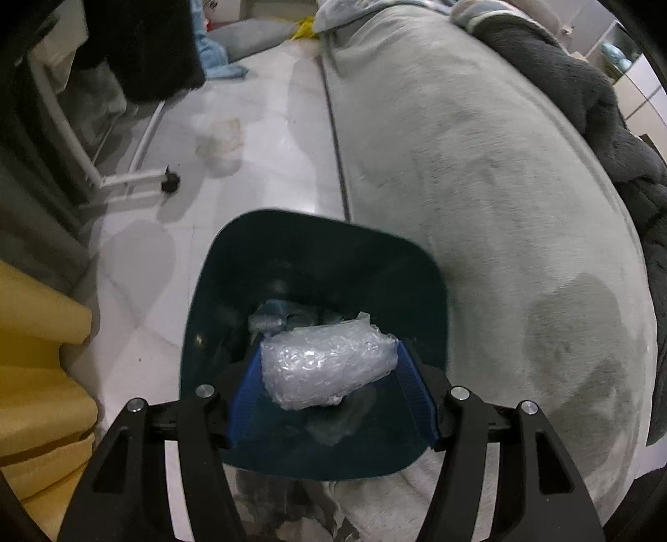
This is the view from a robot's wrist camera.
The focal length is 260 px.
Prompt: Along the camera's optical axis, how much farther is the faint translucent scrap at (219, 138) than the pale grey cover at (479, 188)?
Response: 385 millimeters.

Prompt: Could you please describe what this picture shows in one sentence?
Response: A black gripper with blue pads holds a crumpled piece of clear bubble wrap over a dark green bin, which stands on a pale tiled floor beside a surface draped in light grey fabric.

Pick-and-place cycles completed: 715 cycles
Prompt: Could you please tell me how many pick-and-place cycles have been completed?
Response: 715 cycles

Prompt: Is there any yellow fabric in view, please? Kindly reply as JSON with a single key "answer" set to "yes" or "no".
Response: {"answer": "yes"}

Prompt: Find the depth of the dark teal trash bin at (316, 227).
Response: 237 millimeters.

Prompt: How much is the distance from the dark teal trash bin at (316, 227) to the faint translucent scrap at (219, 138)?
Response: 543 millimeters.

